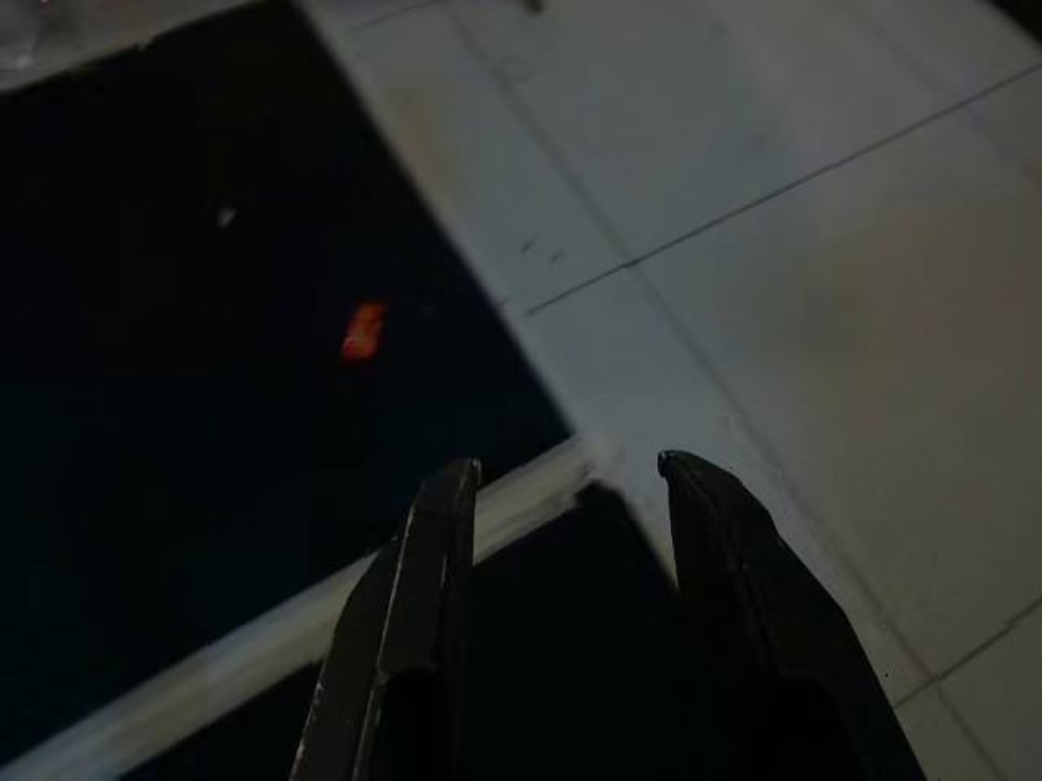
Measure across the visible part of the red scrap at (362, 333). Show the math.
Real size ≈ 8.2 cm
Endpoints: (356, 362), (370, 303)
Size in the image = √((370 - 356)² + (362 - 303)²) = 61 px
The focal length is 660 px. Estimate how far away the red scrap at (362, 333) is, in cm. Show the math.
Depth = focal length · real size / size in the image = 660 · 8.2 / 61 = 88.7 cm
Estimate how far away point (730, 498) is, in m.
0.093
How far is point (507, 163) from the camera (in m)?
0.954
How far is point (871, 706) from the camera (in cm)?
6.5
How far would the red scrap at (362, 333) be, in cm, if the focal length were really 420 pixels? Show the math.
Depth = focal length · real size / size in the image = 420 · 8.2 / 61 = 56.5 cm
